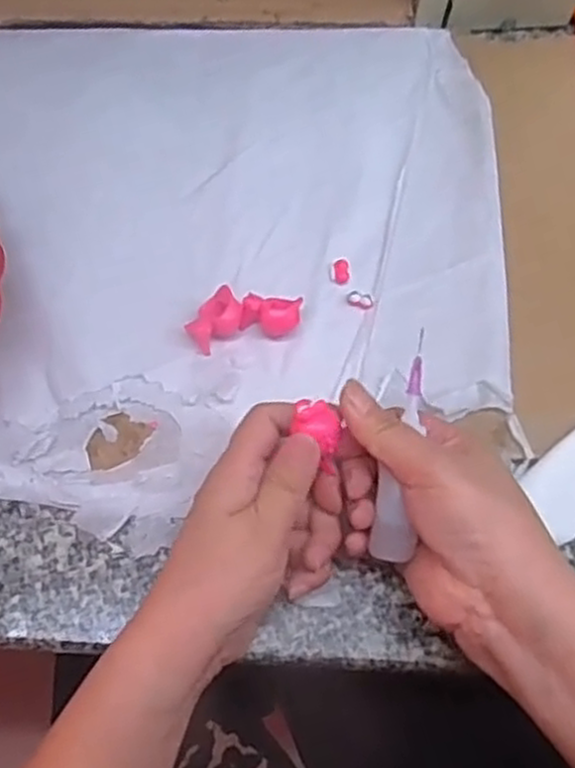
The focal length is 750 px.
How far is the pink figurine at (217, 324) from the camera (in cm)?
41.6
